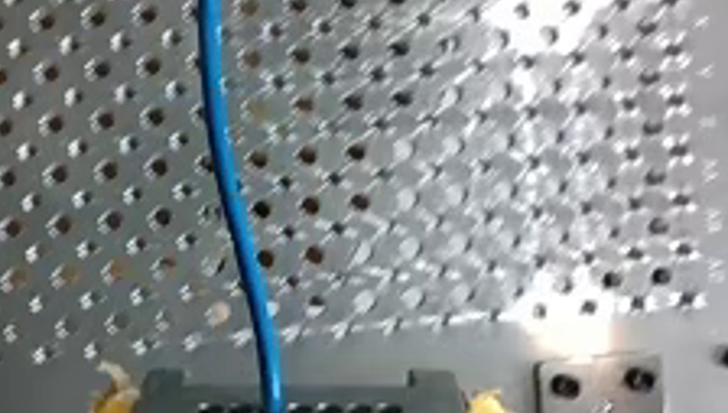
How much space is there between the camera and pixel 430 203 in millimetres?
399

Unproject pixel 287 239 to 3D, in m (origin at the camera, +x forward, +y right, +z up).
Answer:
(0.392, -0.031, -0.013)

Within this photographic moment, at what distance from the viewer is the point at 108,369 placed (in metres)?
0.375

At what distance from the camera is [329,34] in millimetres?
398

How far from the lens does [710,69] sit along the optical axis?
0.417 meters

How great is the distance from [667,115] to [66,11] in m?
0.244

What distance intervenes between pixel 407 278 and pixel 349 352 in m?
0.038

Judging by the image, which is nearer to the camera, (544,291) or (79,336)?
(79,336)

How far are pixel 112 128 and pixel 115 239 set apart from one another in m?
0.044

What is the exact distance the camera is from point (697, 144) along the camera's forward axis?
1.358 feet

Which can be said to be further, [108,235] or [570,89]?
[570,89]

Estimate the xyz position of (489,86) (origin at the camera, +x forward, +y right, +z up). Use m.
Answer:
(0.406, 0.050, 0.048)

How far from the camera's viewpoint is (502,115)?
0.405 m

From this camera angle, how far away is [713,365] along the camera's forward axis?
16.11 inches

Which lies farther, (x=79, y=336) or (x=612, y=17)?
(x=612, y=17)

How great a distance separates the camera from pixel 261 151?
1.287 ft

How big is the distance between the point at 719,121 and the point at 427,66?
121 millimetres
